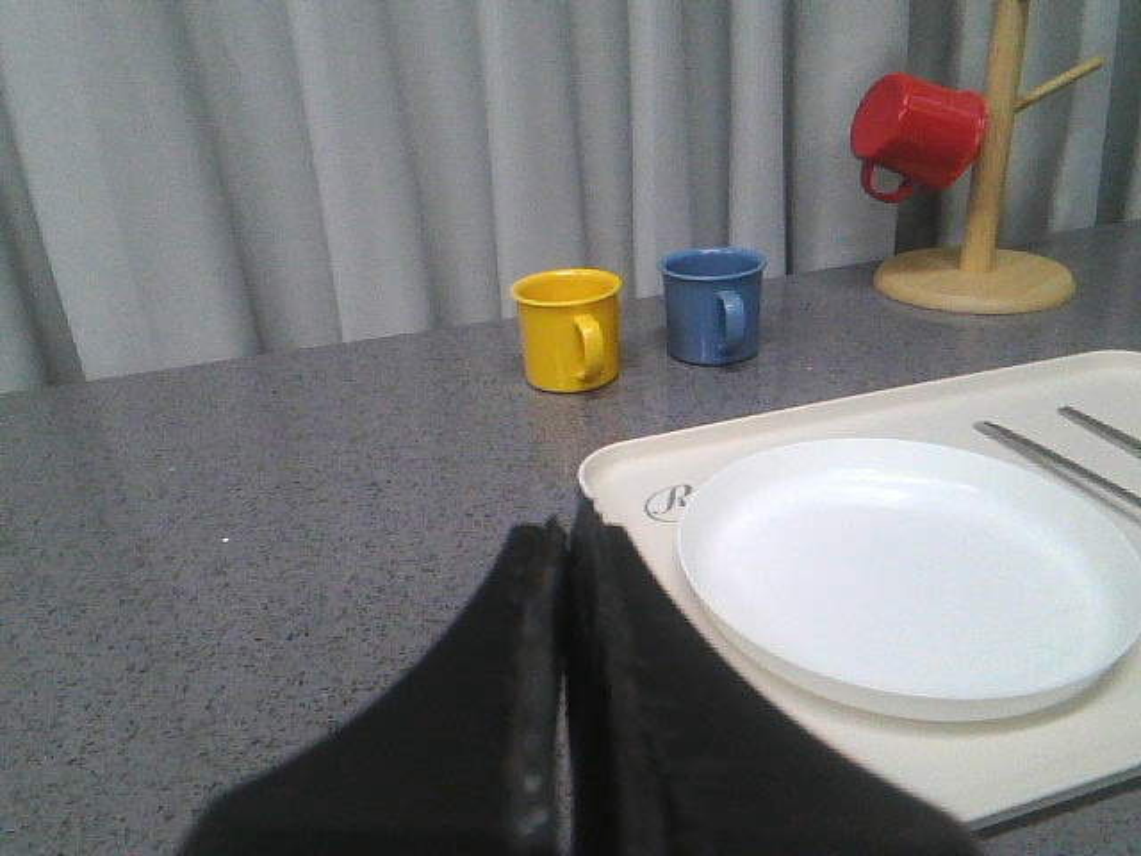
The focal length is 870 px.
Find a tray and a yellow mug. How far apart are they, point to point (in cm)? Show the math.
Tray: at (995, 771), depth ≈ 29.3 cm
Yellow mug: at (567, 307), depth ≈ 57.6 cm
Difference across the image ≈ 23.1 cm
Depth difference = 57.6 - 29.3 = 28.3 cm
Distance = sqrt(difference across the image^2 + depth difference^2) = sqrt(23.1^2 + 28.3^2) = 36.5 cm
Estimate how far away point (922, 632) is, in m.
0.355
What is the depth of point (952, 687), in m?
0.326
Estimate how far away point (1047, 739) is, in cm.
30.3
